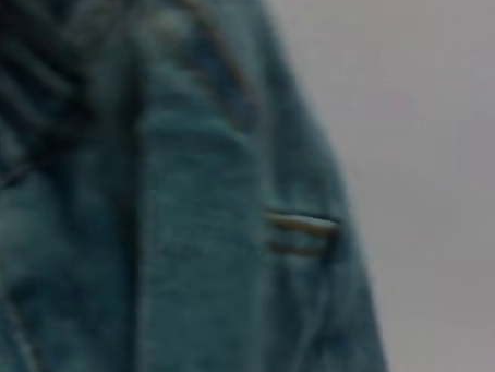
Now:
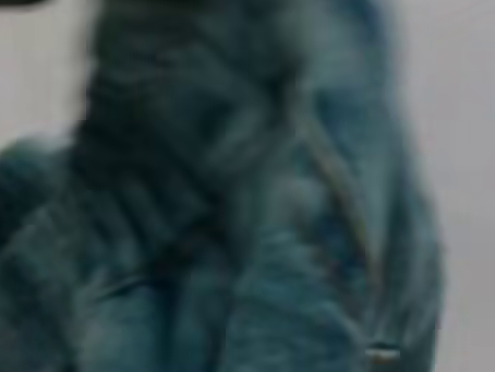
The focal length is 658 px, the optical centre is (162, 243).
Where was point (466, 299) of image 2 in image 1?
[401, 248]
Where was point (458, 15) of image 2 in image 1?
out of view
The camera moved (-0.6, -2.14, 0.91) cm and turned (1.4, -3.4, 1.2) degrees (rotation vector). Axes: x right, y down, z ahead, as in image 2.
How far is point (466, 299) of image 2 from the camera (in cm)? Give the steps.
In image 1: (401, 248)
Lens distortion: small
Without the rotation = (401, 248) rotated by (-1.4, 3.4, -1.2) degrees = (447, 259)
Shift in y = 259 - 299 = -40 px
Pixels from centre = 259 - 243 = 16 px
Depth = (focal length × move down - pixels from centre × move ahead) / shift = (658 × (-2.14) - 16 × 0.91) / (-40) = (-1408.12 - 14.56) / (-40) = -1422.68 / (-40) = 35.6 cm
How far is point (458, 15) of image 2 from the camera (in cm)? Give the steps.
In image 1: out of view, so can't triangulate
Estimated depth ≈ 30.7 cm
